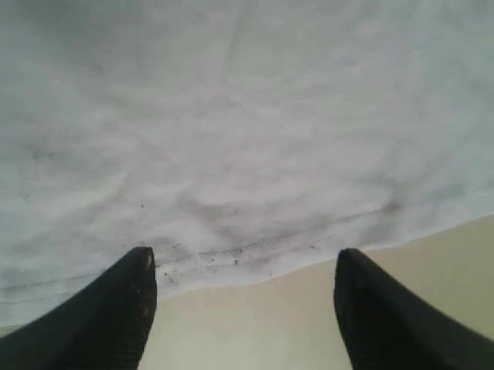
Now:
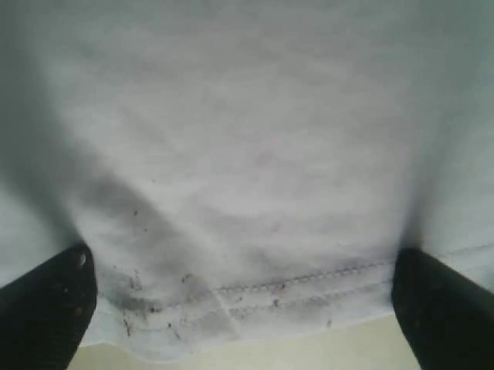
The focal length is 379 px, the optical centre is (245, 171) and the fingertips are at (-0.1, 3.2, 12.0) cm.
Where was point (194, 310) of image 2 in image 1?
[181, 266]
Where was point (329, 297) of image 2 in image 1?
[270, 256]
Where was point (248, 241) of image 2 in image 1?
[218, 222]
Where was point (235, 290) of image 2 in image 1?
[210, 254]
